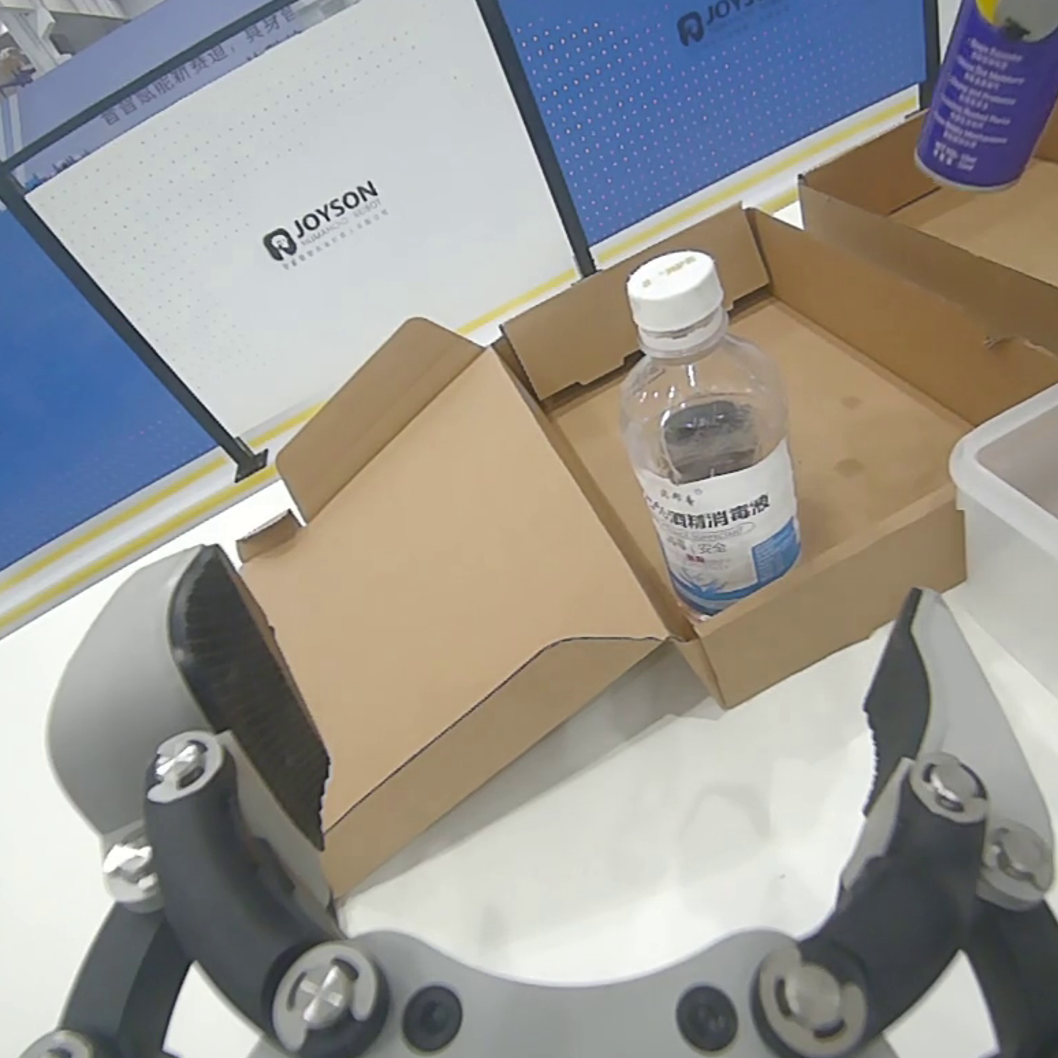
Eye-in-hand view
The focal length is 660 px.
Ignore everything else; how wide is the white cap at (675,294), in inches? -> It's about 1.2 in across.
